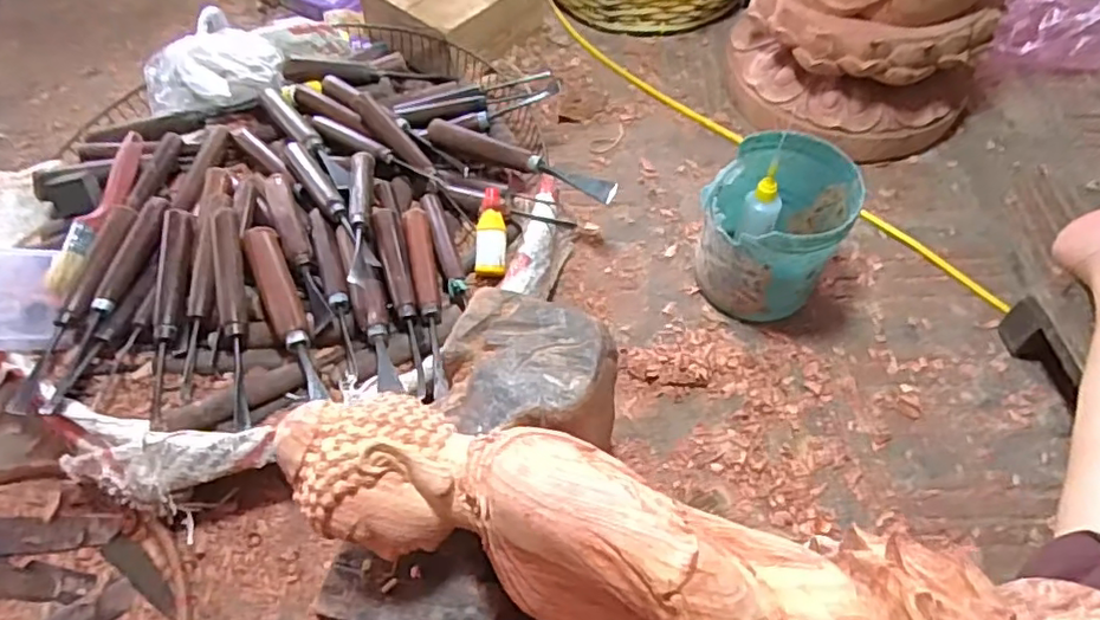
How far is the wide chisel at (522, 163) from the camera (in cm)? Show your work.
Endpoints: (426, 128), (614, 197)
Actual span ≈ 17.8 cm
Span in pixels = √((614 − 426)² + (197 − 128)²) = 200 px
Focal length ≈ 670 px
Distance = focal length × actual span ÷ span in pixels = 670 × 17.8 ÷ 200 = 59.6 cm
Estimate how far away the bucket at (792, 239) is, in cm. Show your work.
Endpoints: (776, 131), (776, 321)
Actual span ≈ 15.9 cm
Span in pixels = 321 − 131 = 190 px
Distance = focal length × actual span ÷ span in pixels = 670 × 15.9 ÷ 190 = 56.1 cm
